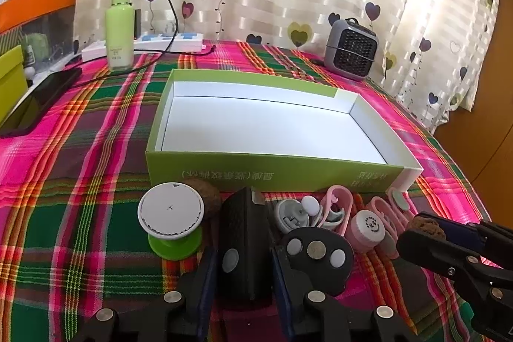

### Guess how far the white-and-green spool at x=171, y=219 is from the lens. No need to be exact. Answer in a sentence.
The white-and-green spool at x=171, y=219 sits about 11 centimetres away.

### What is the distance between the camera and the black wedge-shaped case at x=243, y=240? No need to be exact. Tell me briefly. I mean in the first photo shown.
About 11 centimetres.

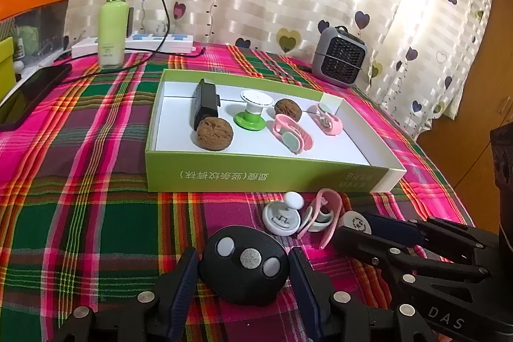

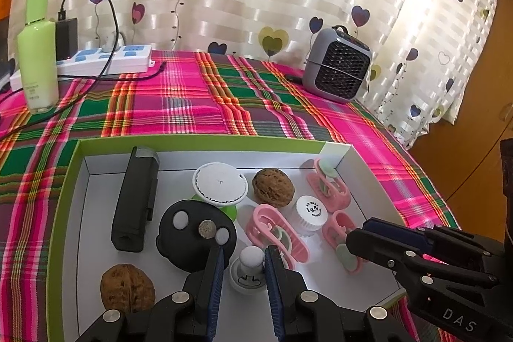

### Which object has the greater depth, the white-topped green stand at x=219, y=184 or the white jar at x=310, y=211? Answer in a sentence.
It's the white jar.

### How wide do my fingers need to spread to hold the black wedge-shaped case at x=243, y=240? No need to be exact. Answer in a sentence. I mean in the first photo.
I'd put it at 3 centimetres.

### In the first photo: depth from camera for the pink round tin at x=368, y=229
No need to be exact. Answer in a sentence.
The depth is 14 centimetres.

